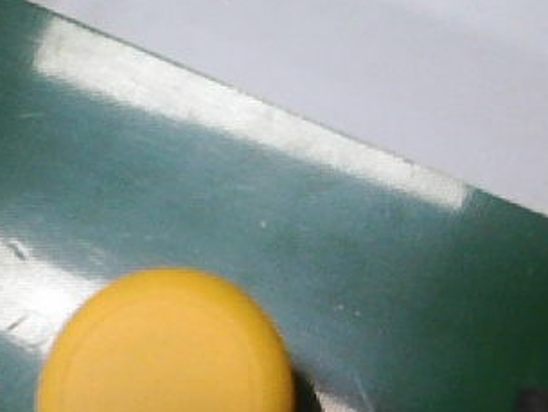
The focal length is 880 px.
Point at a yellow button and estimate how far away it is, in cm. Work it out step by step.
Location: (167, 380)
Edge pixels: (38, 403), (293, 403)
Span in the image = 293 - 38 = 255 px
Real span ≈ 3.7 cm
Distance = focal length * real span / span in the image = 880 * 3.7 / 255 = 12.8 cm
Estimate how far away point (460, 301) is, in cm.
19.7
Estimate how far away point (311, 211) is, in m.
0.21
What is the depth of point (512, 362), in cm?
19.3
